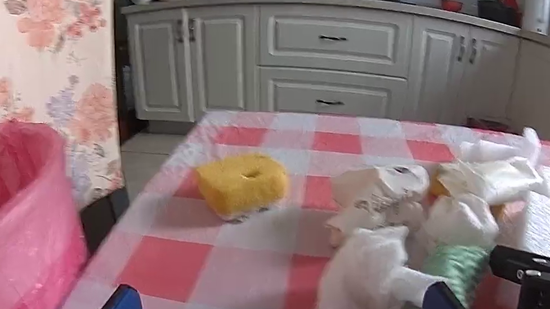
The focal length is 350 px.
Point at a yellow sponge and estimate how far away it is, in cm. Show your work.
Location: (242, 184)
Edges: (202, 198), (285, 169)
Apparent span = sqrt((285 - 202)^2 + (198 - 169)^2) = 88 px
Real span: about 7.0 cm
Distance from the camera = focal length * real span / apparent span = 350 * 7.0 / 88 = 27.8 cm
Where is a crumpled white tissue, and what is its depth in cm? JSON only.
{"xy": [363, 277], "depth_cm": 16.6}
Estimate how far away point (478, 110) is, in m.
1.54
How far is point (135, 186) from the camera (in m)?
1.52
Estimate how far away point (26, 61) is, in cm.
39.3
